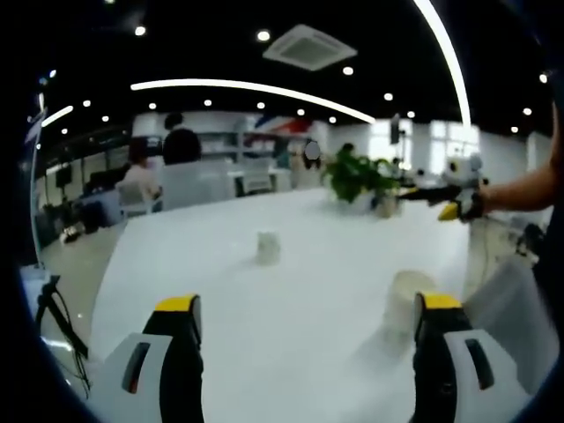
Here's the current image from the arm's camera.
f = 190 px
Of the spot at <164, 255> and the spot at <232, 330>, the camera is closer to the spot at <232, 330>.
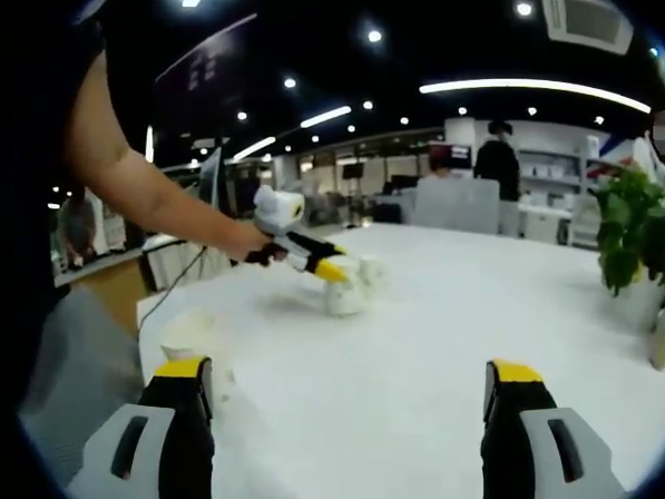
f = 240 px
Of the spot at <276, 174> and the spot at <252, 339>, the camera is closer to the spot at <252, 339>.
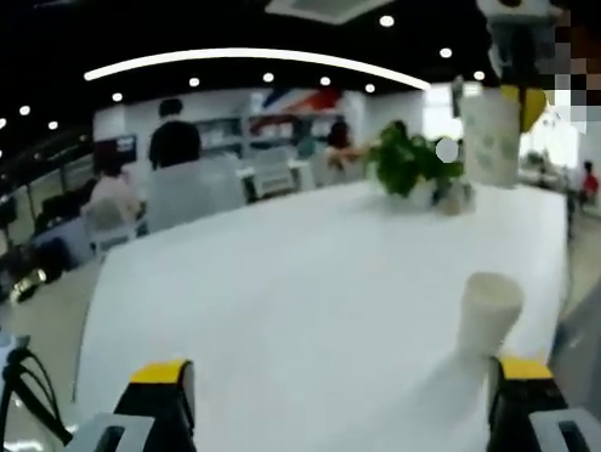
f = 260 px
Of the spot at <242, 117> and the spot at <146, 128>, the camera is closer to the spot at <146, 128>.
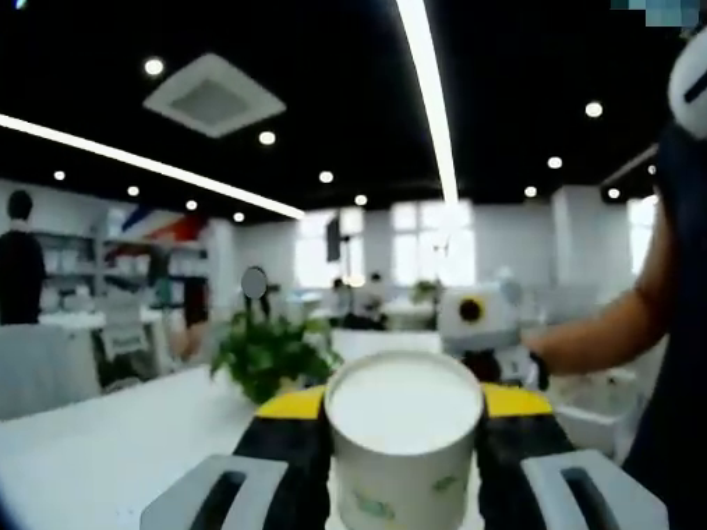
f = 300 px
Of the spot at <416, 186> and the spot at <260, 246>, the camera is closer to the spot at <416, 186>.
